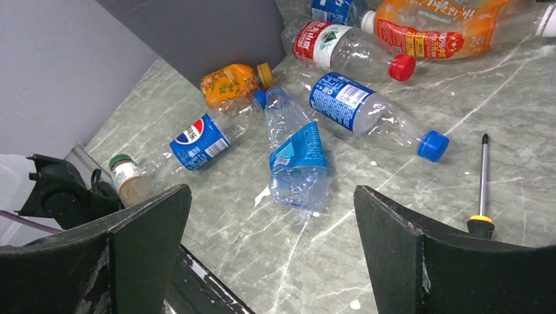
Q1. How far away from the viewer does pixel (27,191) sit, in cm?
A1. 35.9

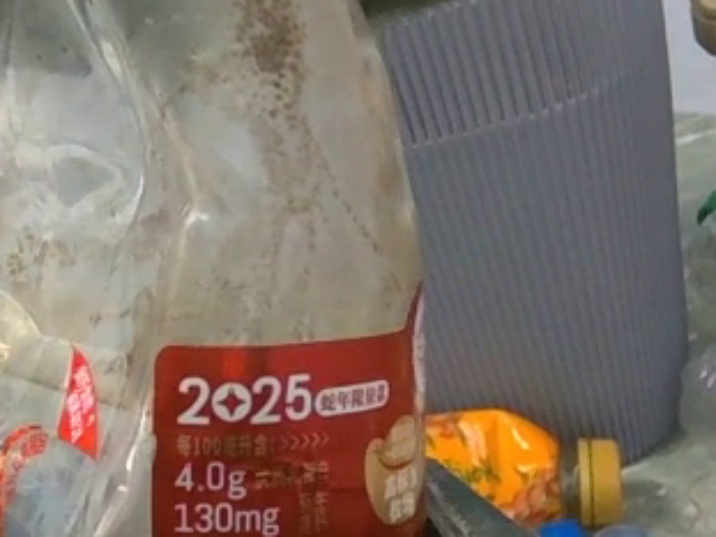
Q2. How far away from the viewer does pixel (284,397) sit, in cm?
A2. 9.4

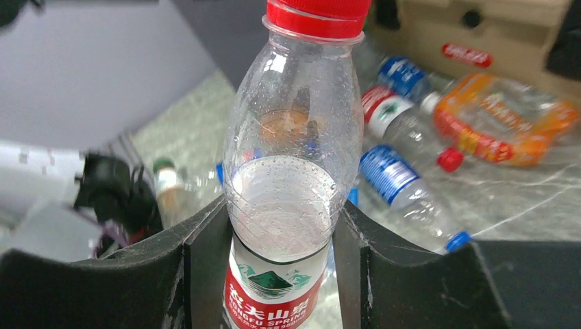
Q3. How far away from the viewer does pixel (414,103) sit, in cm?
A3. 48.1

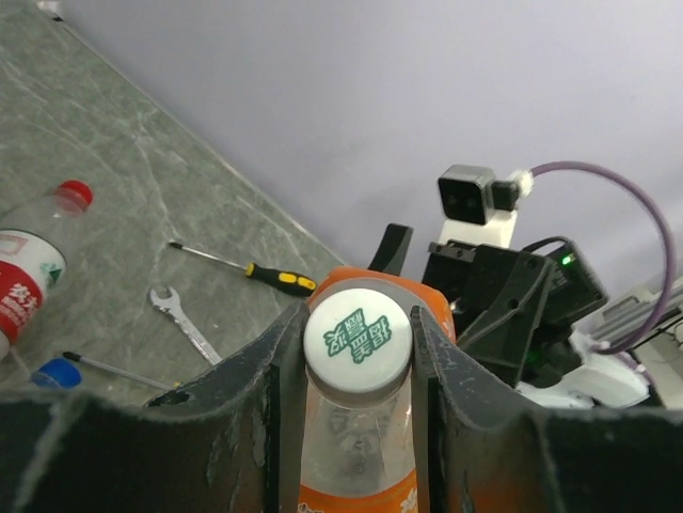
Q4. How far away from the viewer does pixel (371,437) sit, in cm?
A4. 15.2

